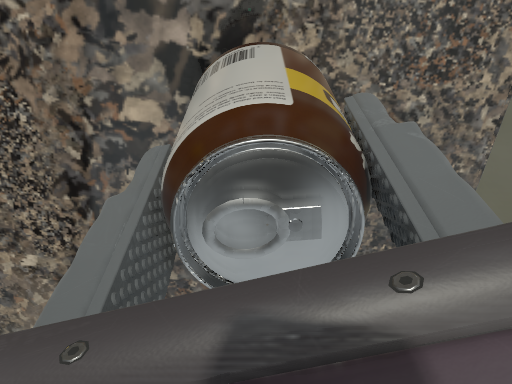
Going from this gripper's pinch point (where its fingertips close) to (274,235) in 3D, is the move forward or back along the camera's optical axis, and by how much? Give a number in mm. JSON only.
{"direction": "back", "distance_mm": 44}

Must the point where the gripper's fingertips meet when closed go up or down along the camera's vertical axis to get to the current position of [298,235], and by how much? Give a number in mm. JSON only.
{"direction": "down", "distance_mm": 29}

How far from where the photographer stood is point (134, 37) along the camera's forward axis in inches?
9.83

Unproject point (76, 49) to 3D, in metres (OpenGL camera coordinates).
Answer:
(-0.094, 0.074, -0.252)

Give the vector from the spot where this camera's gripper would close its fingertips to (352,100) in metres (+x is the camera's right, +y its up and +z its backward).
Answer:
(0.031, 0.016, 0.015)

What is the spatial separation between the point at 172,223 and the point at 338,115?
0.200 ft

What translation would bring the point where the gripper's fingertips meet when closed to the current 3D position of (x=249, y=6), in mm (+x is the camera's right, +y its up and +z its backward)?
(-6, 77, -58)

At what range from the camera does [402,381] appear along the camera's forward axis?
0.05 metres

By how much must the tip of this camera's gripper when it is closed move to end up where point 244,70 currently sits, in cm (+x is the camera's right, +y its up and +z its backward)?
(-0.7, 2.6, 1.6)

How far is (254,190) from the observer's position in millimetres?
134

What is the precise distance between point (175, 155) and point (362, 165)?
0.06 metres

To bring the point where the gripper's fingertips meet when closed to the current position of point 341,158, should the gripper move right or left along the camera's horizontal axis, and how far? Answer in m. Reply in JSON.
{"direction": "right", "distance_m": 0.021}

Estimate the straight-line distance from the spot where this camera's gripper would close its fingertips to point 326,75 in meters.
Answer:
0.09

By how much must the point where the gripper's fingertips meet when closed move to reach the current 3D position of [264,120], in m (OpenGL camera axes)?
(0.000, 0.003, 0.054)

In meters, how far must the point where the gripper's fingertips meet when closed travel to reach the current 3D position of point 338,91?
0.10

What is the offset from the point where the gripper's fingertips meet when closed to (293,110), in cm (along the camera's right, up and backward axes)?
(0.8, 0.6, 5.1)

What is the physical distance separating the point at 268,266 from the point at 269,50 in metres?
0.09

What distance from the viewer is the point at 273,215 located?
0.446 feet

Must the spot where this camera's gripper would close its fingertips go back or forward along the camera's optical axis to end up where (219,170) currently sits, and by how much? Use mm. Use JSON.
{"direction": "back", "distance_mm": 53}

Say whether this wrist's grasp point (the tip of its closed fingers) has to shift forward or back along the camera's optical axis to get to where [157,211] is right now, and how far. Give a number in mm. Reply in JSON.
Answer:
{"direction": "back", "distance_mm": 35}
